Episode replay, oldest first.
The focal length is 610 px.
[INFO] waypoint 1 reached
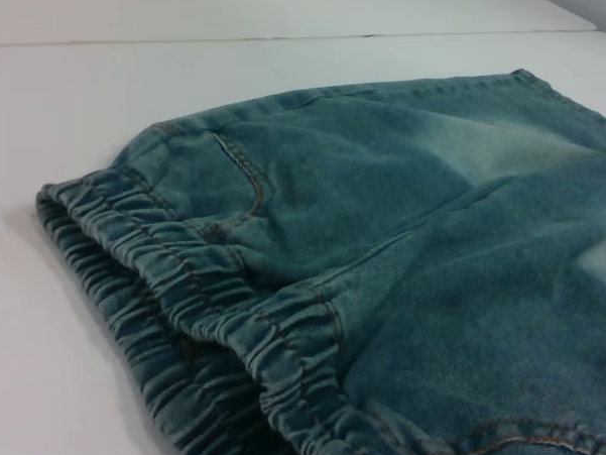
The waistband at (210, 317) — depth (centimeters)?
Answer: Roughly 21.3 centimetres from the viewpoint.
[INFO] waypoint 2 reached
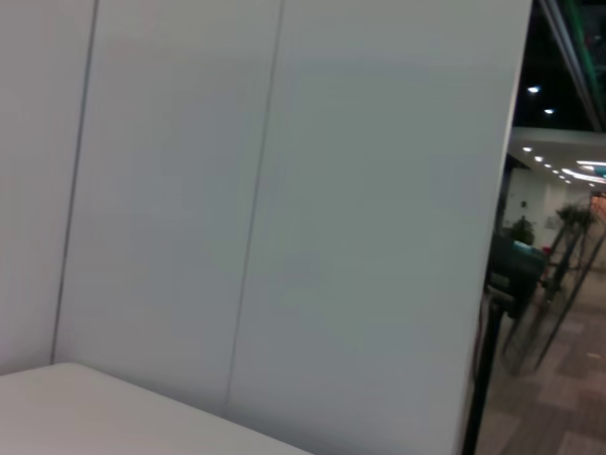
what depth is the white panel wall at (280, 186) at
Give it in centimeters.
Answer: It's 101.6 centimetres away.
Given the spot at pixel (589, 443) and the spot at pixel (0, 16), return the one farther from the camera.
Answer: The spot at pixel (589, 443), by depth.
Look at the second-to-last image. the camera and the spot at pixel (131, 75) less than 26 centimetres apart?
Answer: no
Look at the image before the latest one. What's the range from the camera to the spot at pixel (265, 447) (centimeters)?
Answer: It's roughly 20.4 centimetres from the lens.
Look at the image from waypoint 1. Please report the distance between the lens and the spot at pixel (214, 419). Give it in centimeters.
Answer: It's roughly 20.4 centimetres from the lens.
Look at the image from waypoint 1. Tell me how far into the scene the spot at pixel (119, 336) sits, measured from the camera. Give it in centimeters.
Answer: Looks like 22.4 centimetres.
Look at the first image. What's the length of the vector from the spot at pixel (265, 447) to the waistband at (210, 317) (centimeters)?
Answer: Somewhere around 4.7 centimetres.
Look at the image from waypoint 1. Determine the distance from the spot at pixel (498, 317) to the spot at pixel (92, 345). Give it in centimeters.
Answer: That's roughly 17.1 centimetres.
